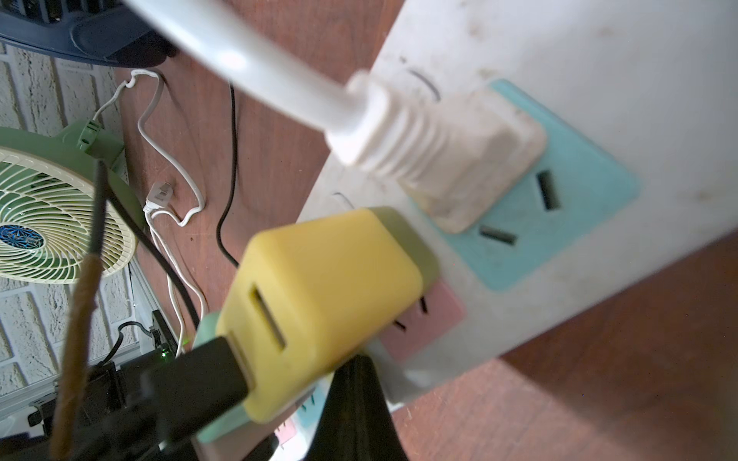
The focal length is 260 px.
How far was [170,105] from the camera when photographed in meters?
0.261

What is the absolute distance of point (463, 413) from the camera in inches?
4.26

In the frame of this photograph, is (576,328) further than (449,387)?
No

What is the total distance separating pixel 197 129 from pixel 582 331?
0.283 m

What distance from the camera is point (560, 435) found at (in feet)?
0.281

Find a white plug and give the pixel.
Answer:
(471, 168)

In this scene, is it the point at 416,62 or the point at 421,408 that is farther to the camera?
the point at 421,408

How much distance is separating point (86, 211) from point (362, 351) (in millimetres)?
469

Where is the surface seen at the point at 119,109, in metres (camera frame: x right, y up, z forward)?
(-0.395, 0.182, 0.424)

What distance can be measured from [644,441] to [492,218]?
0.073 metres

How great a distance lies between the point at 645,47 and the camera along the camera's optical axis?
4.9cm

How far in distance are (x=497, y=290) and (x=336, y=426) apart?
0.055 m

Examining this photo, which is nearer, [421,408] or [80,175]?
[421,408]

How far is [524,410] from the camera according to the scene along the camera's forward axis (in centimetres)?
9.2

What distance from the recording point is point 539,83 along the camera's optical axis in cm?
5.9

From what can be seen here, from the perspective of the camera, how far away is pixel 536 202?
0.061 meters

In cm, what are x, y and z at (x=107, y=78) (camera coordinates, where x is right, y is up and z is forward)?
(-48.0, 26.5, 49.0)

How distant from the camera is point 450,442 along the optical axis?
115 mm
